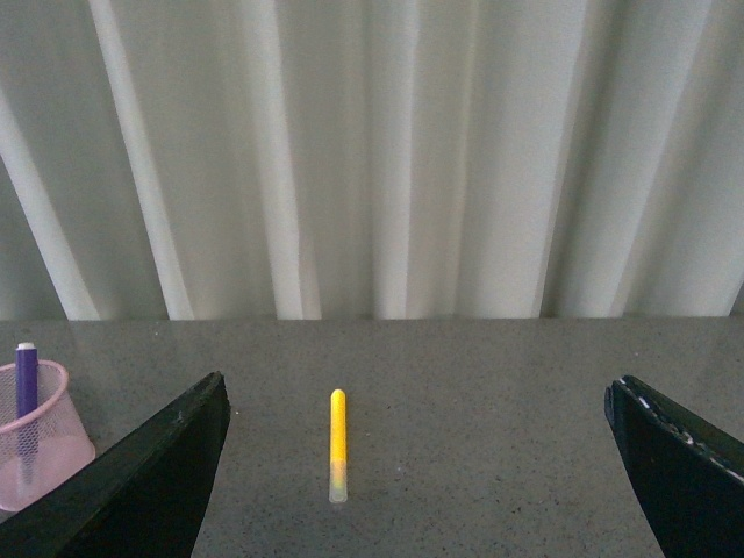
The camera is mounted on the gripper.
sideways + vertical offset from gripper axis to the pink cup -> Left by 27.4 centimetres; down by 22.8 centimetres
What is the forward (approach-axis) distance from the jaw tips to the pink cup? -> About 18.0 centimetres
